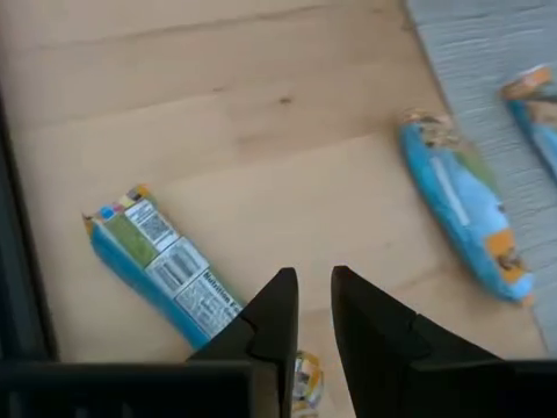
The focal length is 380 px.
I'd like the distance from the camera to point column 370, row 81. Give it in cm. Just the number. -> 23
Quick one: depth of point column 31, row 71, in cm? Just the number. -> 19
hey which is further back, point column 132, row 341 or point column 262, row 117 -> point column 262, row 117
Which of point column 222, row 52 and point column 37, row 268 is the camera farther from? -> point column 222, row 52
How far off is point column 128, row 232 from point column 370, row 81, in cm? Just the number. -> 17
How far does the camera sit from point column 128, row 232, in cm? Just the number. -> 16
